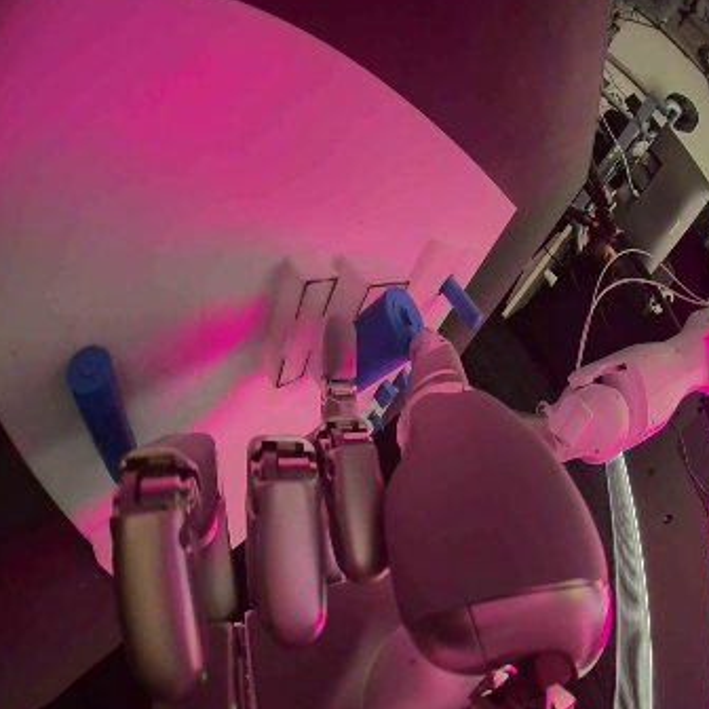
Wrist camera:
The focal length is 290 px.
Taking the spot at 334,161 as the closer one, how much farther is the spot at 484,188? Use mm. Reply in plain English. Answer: It's 91 mm farther away.
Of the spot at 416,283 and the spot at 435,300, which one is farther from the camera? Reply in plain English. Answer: The spot at 435,300, it's more distant.
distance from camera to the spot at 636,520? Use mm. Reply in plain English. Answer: I'd estimate 1475 mm.
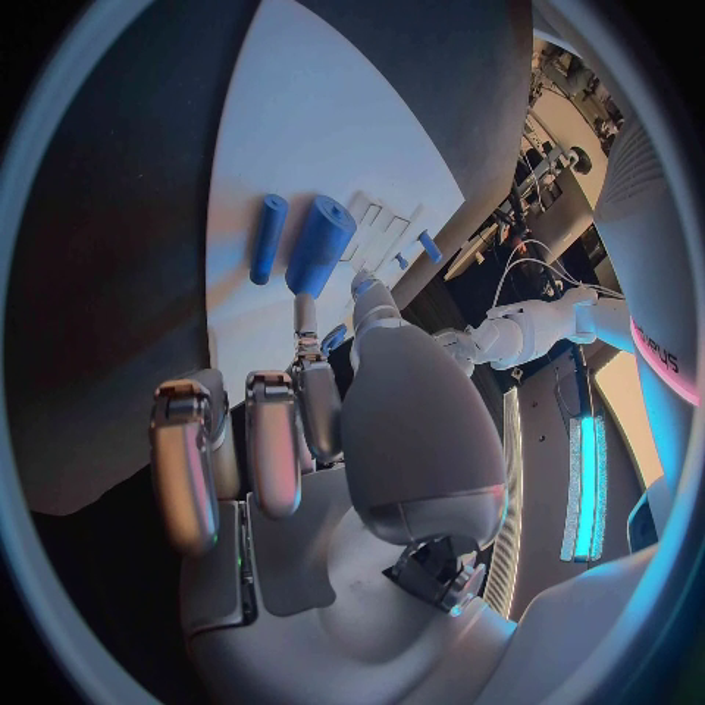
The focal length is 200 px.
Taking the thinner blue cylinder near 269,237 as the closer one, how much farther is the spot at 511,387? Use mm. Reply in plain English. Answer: It's 2364 mm farther away.
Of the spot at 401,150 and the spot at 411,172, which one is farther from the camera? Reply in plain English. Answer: The spot at 411,172, it's more distant.
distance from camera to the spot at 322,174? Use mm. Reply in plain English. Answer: I'd estimate 103 mm.
